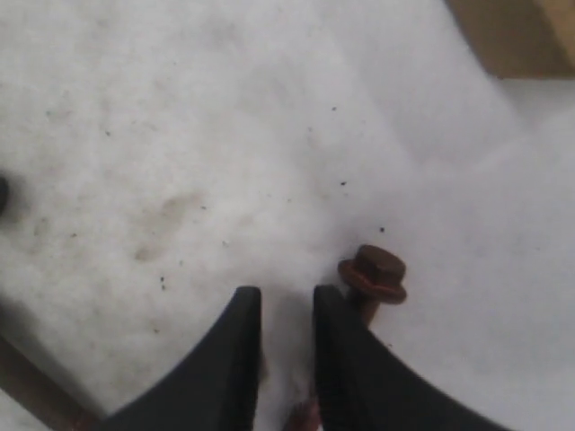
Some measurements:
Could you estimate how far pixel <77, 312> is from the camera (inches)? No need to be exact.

5

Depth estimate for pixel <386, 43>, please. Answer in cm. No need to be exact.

13

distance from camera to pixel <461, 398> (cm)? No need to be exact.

15

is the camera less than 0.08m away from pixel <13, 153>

No

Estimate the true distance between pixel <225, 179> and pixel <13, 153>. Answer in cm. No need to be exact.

6

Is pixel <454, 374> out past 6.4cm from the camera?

Yes

